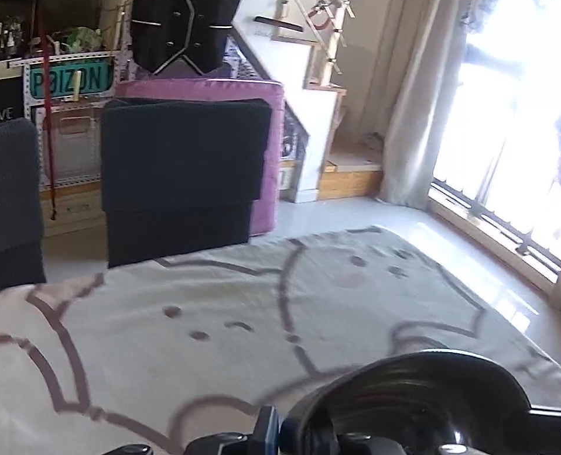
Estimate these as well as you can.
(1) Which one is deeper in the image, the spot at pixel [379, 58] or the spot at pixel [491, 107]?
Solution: the spot at pixel [379, 58]
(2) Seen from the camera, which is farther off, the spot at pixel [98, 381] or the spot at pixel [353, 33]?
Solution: the spot at pixel [353, 33]
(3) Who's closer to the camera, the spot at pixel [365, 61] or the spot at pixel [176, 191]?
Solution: the spot at pixel [176, 191]
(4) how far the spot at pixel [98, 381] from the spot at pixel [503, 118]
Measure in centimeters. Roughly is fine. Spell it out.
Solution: two hundred seventy-five centimetres
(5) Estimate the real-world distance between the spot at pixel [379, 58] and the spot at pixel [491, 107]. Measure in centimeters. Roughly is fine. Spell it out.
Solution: eighty-five centimetres
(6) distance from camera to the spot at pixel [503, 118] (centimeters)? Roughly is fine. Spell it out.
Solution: two hundred forty-six centimetres
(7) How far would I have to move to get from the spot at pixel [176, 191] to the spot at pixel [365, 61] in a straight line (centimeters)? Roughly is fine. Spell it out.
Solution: two hundred thirty-six centimetres
